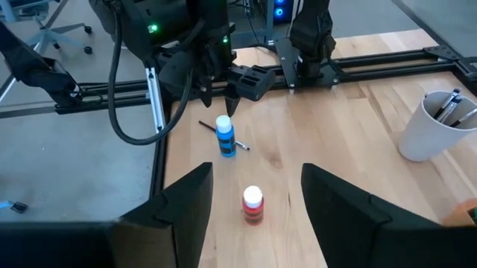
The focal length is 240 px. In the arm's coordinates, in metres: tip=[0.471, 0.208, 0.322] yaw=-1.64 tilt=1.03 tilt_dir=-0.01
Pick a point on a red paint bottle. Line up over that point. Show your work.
Red paint bottle: at (253, 204)
Where the gripper would land: below the image
Offset right in the image ≈ -0.012 m
Offset up in the image ≈ 0.080 m
Image right, in the arm's axes = (cos(yaw), sin(yaw)) = (cos(-1.64), sin(-1.64)) = (-0.069, -0.998)
Image up, in the arm's axes = (-sin(yaw), cos(yaw)) = (0.998, -0.069)
Move = offset right · image right + offset up · image up = -0.012 · (-0.069, -0.998) + 0.080 · (0.998, -0.069) = (0.081, 0.006) m
Target = tip + move = (0.471, 0.208) + (0.081, 0.006) = (0.552, 0.214) m
Distance to move = √(0.081² + 0.006²) = 0.081 m
Lined up before the move (within 0.02 m)? 0.081 ≥ 0.02, so no
